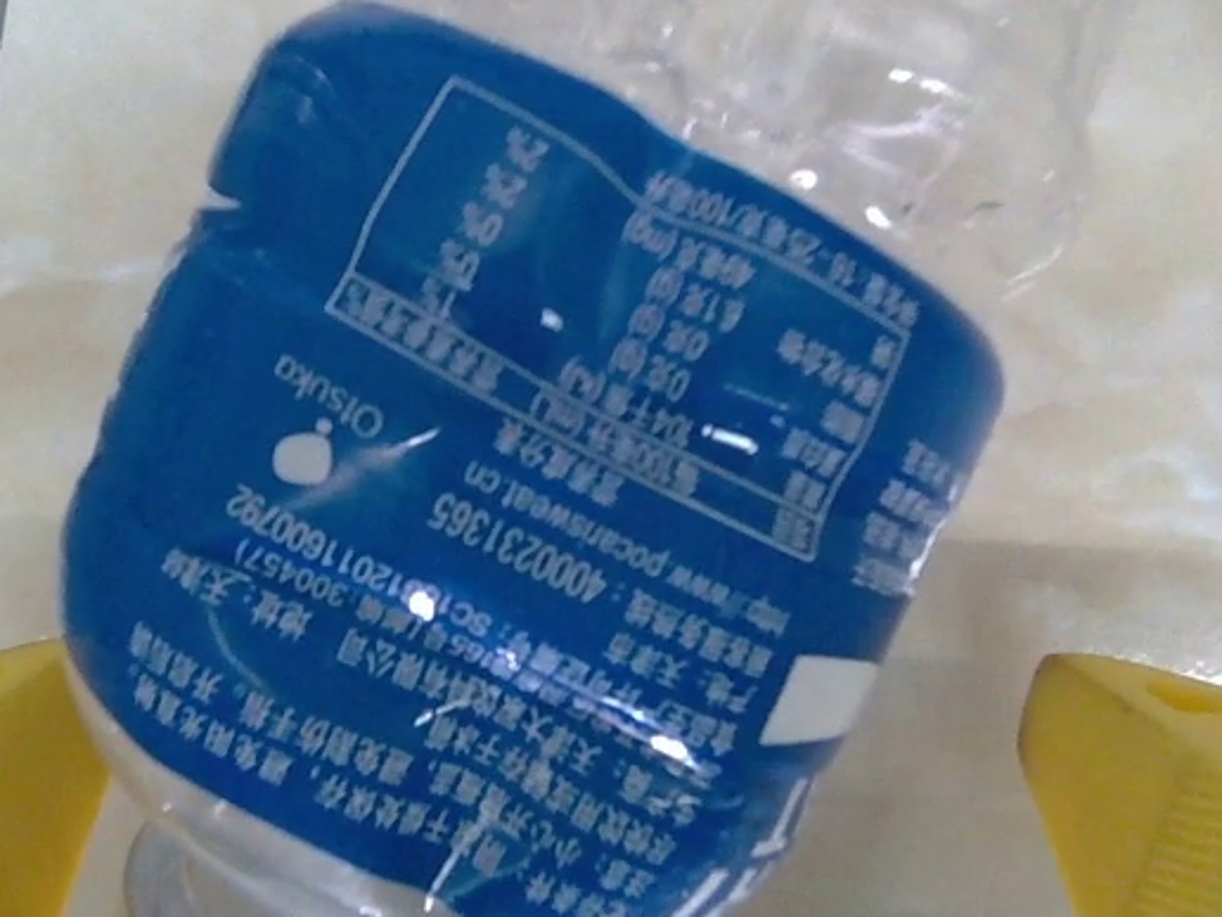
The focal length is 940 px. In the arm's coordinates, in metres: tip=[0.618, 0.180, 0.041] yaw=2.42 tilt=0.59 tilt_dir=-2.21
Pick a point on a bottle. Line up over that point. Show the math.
Bottle: pixel (555, 408)
Spot straight below the gripper: (570, 696)
Error right in the picture ≈ 0.001 m
Error up in the picture ≈ 0.025 m
Picture right, in the arm's axes = (cos(yaw), sin(yaw)) = (cos(2.42), sin(2.42)) = (-0.751, 0.661)
Picture up, in the arm's axes = (-sin(yaw), cos(yaw)) = (-0.661, -0.751)
Move = error right × picture right + error up × picture up = 0.001 × (-0.751, 0.661) + 0.025 × (-0.661, -0.751) = (-0.017, -0.018) m
Goal = tip + move = (0.618, 0.180) + (-0.017, -0.018) = (0.601, 0.162) m
Length of the move = √((-0.017)² + (-0.018)²) = 0.025 m
Lined up already (within 0.02 m)? 0.025 ≥ 0.02, so no
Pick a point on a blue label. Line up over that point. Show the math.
Blue label: pixel (526, 472)
Spot straight below the gripper: (570, 696)
Error right in the picture ≈ -0.001 m
Error up in the picture ≈ 0.022 m
Picture right, in the arm's axes = (cos(yaw), sin(yaw)) = (cos(2.42), sin(2.42)) = (-0.751, 0.661)
Picture up, in the arm's axes = (-sin(yaw), cos(yaw)) = (-0.661, -0.751)
Move = error right × picture right + error up × picture up = -0.001 × (-0.751, 0.661) + 0.022 × (-0.661, -0.751) = (-0.014, -0.017) m
Goal = tip + move = (0.618, 0.180) + (-0.014, -0.017) = (0.604, 0.163) m
Length of the move = √((-0.014)² + (-0.017)²) = 0.022 m
Lined up already (within 0.02 m)? 0.022 ≥ 0.02, so no
